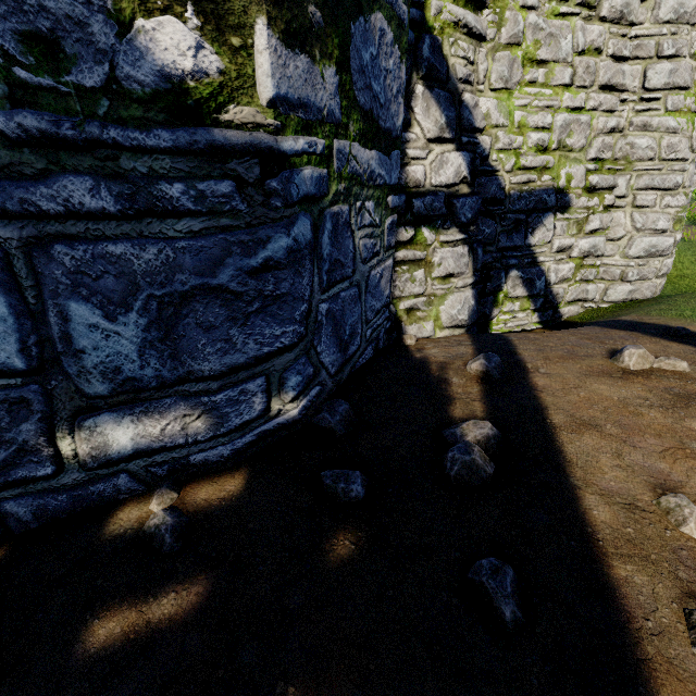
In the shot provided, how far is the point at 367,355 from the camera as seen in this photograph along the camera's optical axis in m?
3.76

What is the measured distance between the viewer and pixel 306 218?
6.87ft

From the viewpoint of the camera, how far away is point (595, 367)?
3.18 meters

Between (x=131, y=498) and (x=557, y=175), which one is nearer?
(x=131, y=498)

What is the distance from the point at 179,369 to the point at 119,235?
27.0 inches

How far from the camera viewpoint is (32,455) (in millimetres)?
1724

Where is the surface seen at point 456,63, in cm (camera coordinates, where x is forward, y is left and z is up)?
(400, -124, 327)

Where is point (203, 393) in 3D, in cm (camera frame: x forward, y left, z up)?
(192, 80, -25)

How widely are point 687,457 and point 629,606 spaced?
1227mm

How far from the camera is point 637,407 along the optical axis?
101 inches

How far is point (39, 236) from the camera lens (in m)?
1.37

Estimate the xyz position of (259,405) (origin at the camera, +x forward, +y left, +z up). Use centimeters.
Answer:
(220, 56, -36)

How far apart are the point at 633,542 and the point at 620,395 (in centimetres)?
145

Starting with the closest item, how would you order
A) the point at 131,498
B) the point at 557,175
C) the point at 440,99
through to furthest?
1. the point at 131,498
2. the point at 440,99
3. the point at 557,175

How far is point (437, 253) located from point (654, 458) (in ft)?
10.2

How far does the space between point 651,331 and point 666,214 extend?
106 inches

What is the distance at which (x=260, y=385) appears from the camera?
215 centimetres

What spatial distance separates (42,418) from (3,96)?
132 centimetres

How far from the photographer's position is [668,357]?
124 inches

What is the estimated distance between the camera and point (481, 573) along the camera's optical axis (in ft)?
4.84

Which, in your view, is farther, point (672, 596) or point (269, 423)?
point (269, 423)

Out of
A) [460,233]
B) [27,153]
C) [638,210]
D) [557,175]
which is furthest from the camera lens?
[638,210]
